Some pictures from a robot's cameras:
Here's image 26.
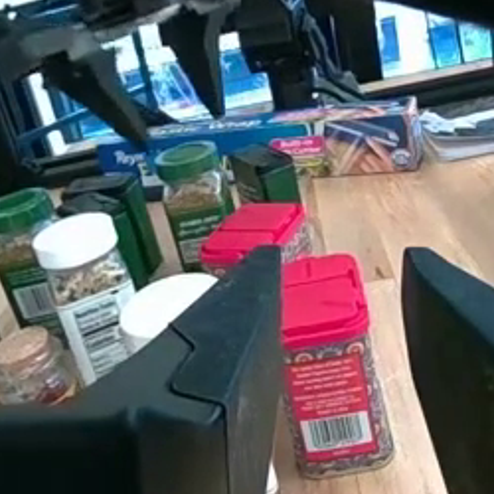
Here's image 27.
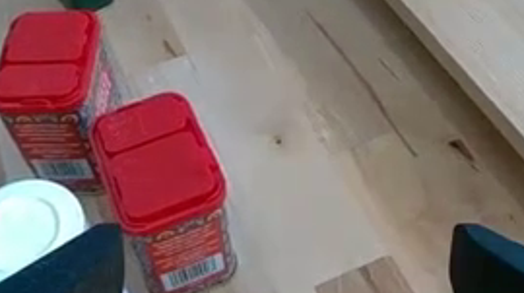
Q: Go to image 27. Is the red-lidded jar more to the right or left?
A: left
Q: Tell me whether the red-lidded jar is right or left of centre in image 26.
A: right
